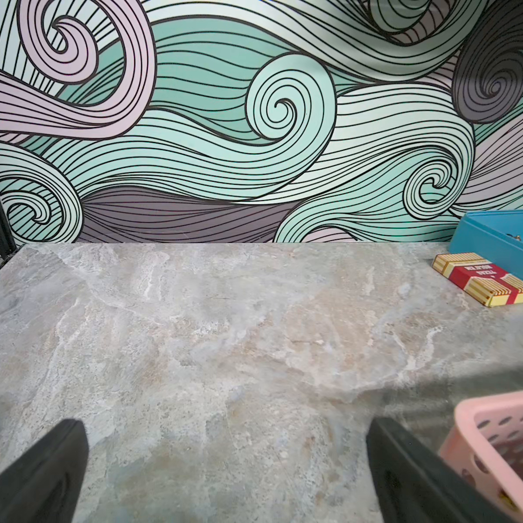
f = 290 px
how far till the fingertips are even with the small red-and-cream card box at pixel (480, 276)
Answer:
11.0 inches
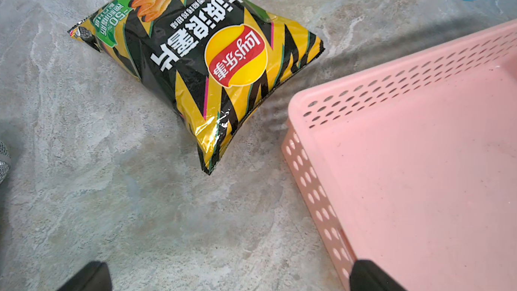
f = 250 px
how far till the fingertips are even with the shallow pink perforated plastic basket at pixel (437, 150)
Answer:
6.5 inches
